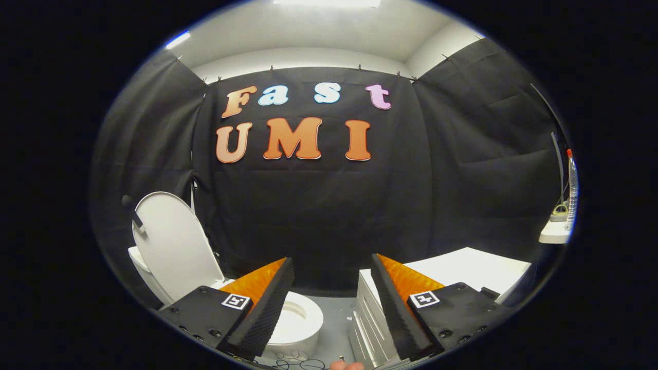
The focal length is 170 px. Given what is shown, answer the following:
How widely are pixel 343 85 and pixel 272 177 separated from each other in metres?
0.977

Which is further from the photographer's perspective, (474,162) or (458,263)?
(474,162)

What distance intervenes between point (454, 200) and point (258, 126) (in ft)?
4.984

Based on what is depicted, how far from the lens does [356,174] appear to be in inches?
41.92

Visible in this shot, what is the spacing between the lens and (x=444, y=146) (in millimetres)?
975

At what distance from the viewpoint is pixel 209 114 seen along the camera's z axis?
969 mm

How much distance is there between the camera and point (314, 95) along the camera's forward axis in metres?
1.052

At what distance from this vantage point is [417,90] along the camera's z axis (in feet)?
3.655

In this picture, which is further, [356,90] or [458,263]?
[356,90]

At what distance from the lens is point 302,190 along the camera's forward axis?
1050 mm

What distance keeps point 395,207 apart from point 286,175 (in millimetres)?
770

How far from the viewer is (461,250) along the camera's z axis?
580 millimetres

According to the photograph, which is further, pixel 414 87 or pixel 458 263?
pixel 414 87

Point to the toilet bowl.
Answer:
(297, 321)

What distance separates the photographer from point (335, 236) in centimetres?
106.2

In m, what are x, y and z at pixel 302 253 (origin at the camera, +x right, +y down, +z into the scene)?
(-0.218, 0.521, 1.057)

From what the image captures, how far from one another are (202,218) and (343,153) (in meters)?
1.290

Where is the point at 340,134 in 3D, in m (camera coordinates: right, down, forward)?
(0.042, -0.407, 1.061)
